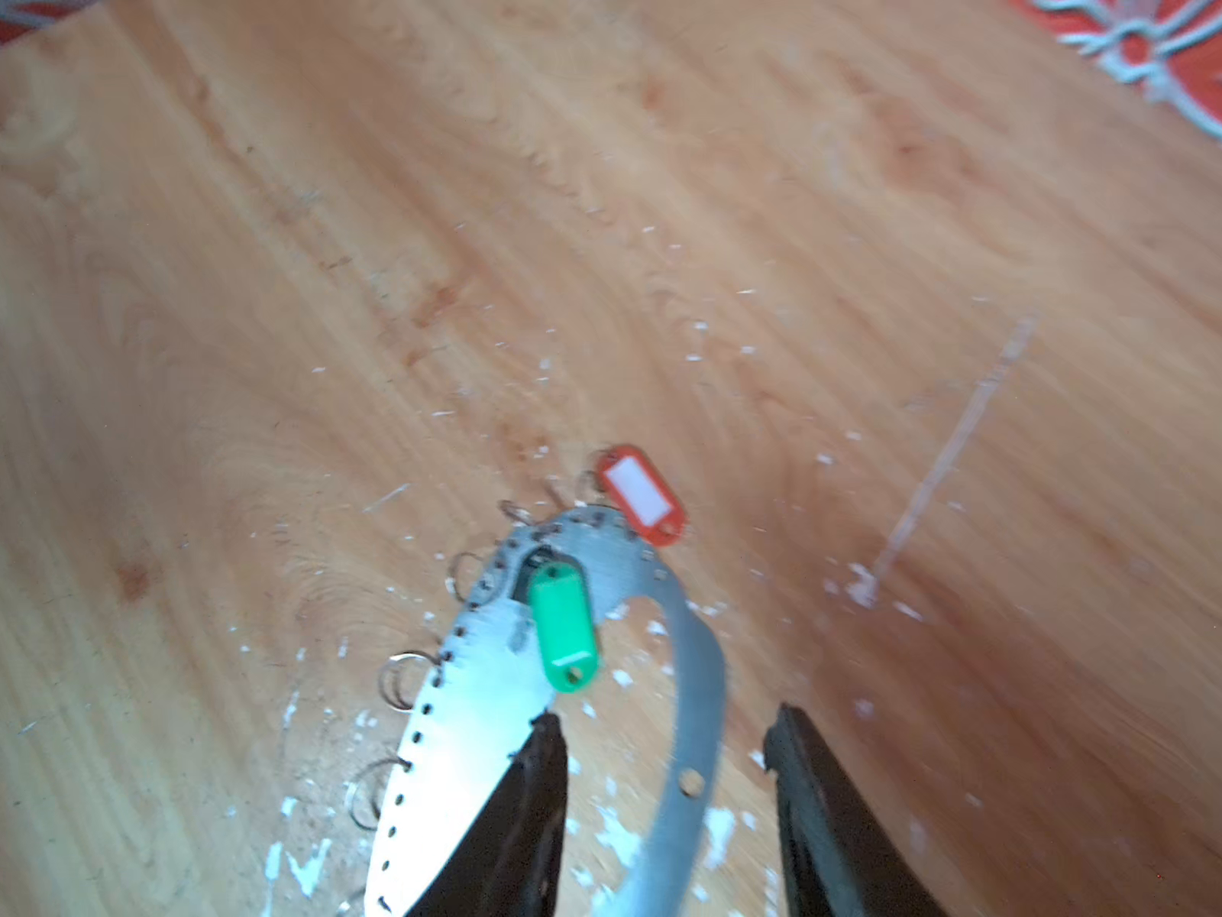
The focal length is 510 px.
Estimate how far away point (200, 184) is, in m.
0.291
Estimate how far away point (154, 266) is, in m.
0.272
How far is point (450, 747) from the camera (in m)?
0.203
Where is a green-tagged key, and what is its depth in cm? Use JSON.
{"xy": [555, 587], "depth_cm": 21.7}
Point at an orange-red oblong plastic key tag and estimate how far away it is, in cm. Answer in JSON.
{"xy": [626, 472], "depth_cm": 24.0}
